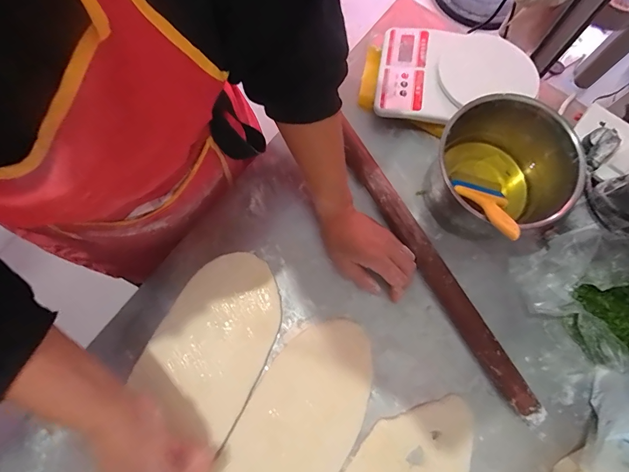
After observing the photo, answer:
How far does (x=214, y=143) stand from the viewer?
0.45m

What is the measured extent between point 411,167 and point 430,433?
1.117ft

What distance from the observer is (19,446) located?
442mm

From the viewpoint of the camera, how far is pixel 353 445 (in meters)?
0.42

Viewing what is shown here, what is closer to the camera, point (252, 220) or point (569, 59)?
point (252, 220)

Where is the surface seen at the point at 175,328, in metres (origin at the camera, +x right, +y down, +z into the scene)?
(-0.174, 0.115, 0.454)

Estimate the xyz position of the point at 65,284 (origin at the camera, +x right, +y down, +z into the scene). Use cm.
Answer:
(-39.5, 7.6, 58.3)

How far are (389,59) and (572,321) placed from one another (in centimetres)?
42.8

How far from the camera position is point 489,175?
1.535 feet

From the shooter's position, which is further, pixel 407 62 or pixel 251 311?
pixel 407 62

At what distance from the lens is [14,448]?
441 millimetres

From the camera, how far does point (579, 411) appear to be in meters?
0.42

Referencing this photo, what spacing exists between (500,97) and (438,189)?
121 millimetres

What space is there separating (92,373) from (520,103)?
532mm

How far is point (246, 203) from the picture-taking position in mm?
493

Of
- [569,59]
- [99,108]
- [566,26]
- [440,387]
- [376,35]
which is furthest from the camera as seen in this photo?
[569,59]

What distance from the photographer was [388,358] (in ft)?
1.44

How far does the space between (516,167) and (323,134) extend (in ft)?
0.88

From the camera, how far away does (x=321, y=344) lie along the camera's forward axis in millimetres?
450

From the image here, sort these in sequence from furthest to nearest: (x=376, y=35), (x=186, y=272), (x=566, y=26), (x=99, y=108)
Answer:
(x=566, y=26) > (x=376, y=35) > (x=186, y=272) > (x=99, y=108)

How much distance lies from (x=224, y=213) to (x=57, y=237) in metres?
0.24

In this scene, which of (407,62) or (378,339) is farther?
(407,62)

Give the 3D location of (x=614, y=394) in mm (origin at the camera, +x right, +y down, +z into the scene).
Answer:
(314, 165, 363)
